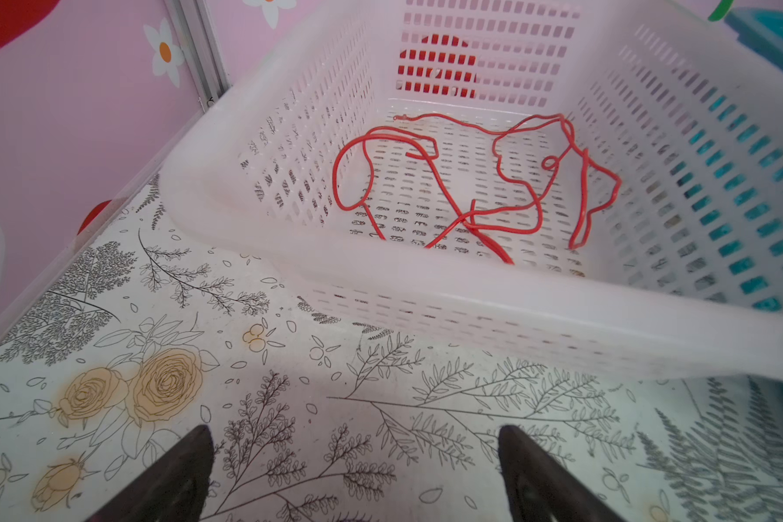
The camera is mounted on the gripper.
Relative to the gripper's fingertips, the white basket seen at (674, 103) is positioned 208 mm right, 95 mm up and 153 mm forward.
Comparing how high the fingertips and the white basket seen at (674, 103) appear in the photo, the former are lower.
